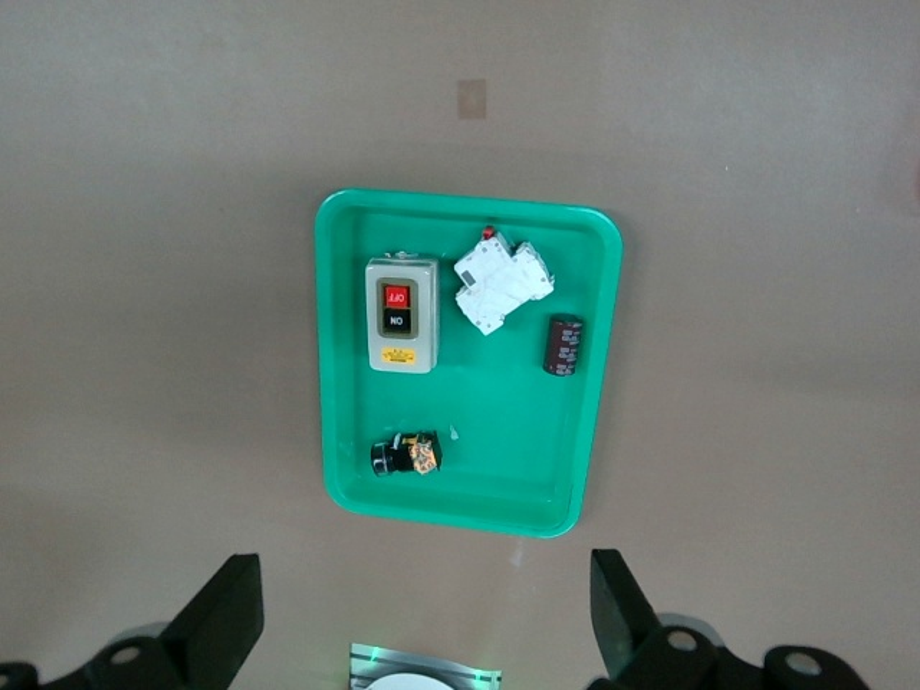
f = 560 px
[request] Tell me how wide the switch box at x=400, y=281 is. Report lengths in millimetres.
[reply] about 60mm
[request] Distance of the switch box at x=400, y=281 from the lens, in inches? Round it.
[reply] about 18in
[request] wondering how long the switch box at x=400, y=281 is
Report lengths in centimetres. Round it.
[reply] about 10cm
